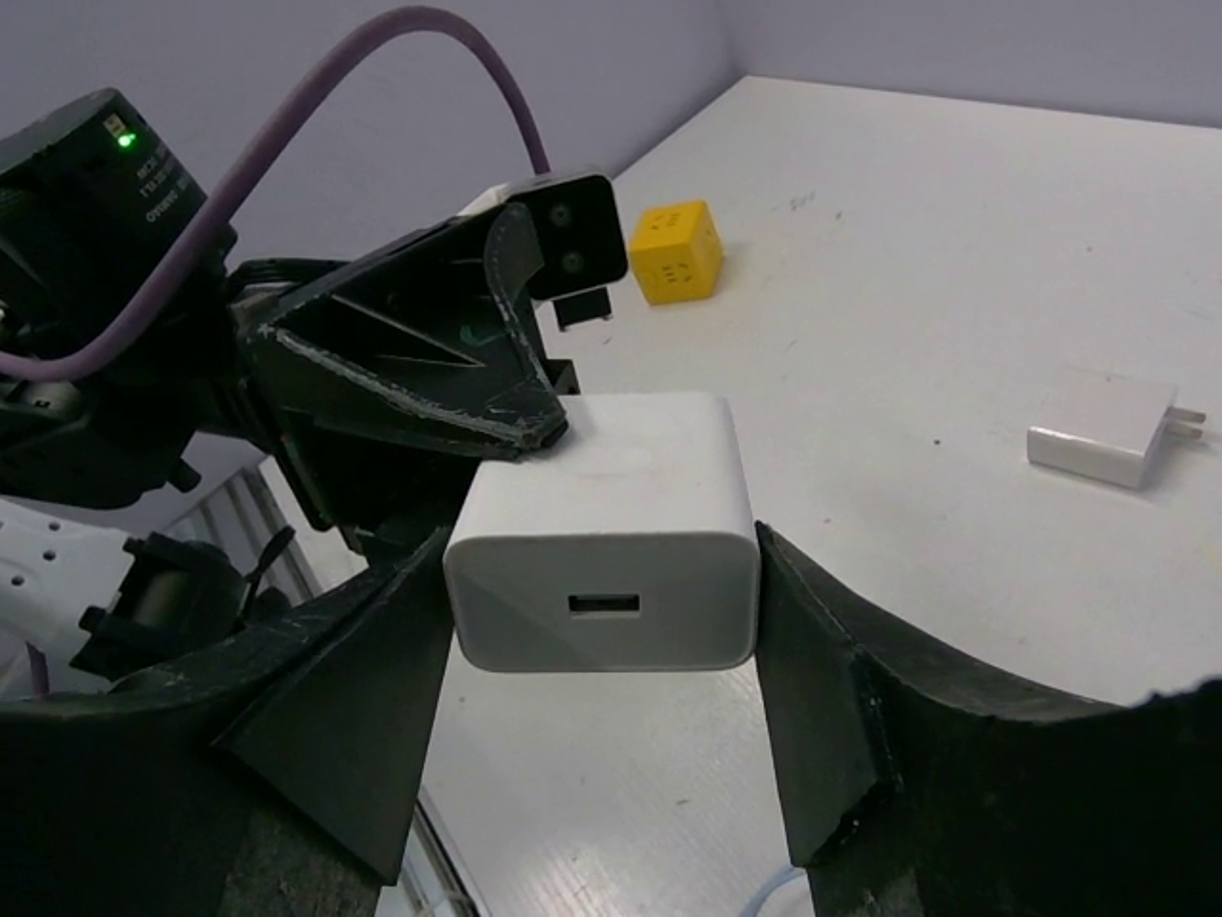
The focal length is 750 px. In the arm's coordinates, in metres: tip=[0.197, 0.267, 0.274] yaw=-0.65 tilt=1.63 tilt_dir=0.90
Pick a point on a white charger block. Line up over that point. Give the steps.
White charger block: at (604, 553)
Where the gripper would land: (858, 885)
Error right in the picture ≈ 0.010 m, ignoring height (the point only appears left of the landing spot because of the viewpoint)
Error up in the picture ≈ -0.016 m, ignoring height (the point only appears above the landing spot because of the viewpoint)
Picture right, in the arm's axes = (cos(yaw), sin(yaw)) = (cos(-0.65), sin(-0.65)) = (0.796, -0.605)
Picture up, in the arm's axes = (-sin(yaw), cos(yaw)) = (0.605, 0.796)
Move = error right * picture right + error up * picture up = 0.010 * (0.796, -0.605) + (-0.016) * (0.605, 0.796) = (-0.002, -0.019) m
Target = tip + move = (0.197, 0.267) + (-0.002, -0.019) = (0.195, 0.248) m
Length of the move = sqrt((-0.002)^2 + (-0.019)^2) = 0.019 m
Lined up before the move (within 0.02 m)? 0.019 < 0.02, so yes
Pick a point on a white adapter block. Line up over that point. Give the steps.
White adapter block: at (1100, 425)
Where the gripper would land: (858, 885)
Error right in the picture ≈ 0.170 m
Error up in the picture ≈ 0.192 m
Picture right, in the arm's axes = (cos(yaw), sin(yaw)) = (cos(-0.65), sin(-0.65)) = (0.796, -0.605)
Picture up, in the arm's axes = (-sin(yaw), cos(yaw)) = (0.605, 0.796)
Move = error right * picture right + error up * picture up = 0.170 * (0.796, -0.605) + 0.192 * (0.605, 0.796) = (0.251, 0.050) m
Target = tip + move = (0.197, 0.267) + (0.251, 0.050) = (0.448, 0.317) m
Length of the move = sqrt(0.251^2 + 0.050^2) = 0.256 m
Lined up before the move (within 0.02 m)? 0.256 >= 0.02, so no
